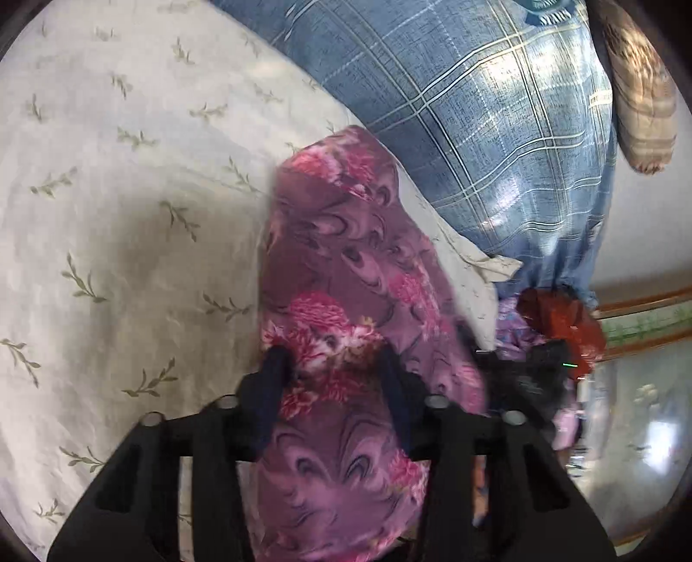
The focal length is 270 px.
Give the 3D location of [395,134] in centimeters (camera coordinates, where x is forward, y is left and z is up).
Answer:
(24.9, -6.4, 16.1)

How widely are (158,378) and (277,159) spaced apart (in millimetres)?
125

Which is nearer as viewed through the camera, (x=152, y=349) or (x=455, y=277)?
(x=152, y=349)

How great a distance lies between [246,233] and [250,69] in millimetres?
112

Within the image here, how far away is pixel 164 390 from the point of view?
0.269 feet

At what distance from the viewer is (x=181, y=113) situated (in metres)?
0.092

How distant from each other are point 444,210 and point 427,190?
0.048 m

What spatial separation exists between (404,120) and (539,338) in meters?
0.625

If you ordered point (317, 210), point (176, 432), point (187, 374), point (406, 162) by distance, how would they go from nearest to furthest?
point (176, 432)
point (187, 374)
point (317, 210)
point (406, 162)

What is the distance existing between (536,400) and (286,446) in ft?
0.696

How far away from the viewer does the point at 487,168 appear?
283mm

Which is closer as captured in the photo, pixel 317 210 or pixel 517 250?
pixel 317 210

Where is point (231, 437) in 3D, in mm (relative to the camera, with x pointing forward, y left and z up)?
(68, 32, -47)

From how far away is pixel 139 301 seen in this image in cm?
8.0

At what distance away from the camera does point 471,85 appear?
0.193 m

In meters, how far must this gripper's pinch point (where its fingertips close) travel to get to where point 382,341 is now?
0.024

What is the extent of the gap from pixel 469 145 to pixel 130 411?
1.211 feet

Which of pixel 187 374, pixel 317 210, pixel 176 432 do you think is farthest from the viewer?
pixel 317 210

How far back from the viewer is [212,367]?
10.1cm

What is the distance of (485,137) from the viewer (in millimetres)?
245

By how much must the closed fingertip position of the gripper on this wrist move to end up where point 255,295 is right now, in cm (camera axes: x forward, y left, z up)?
(-1.1, 3.7, 3.0)

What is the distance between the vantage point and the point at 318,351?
4.59 inches

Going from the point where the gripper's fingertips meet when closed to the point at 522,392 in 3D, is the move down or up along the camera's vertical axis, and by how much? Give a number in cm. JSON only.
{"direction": "down", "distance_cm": 5.7}

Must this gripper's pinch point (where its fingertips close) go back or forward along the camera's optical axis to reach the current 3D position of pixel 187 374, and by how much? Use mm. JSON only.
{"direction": "back", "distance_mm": 39}

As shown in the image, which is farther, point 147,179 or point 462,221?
point 462,221

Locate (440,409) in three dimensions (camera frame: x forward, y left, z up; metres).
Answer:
(0.075, -0.034, -0.041)

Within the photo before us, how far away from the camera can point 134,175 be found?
0.078 metres
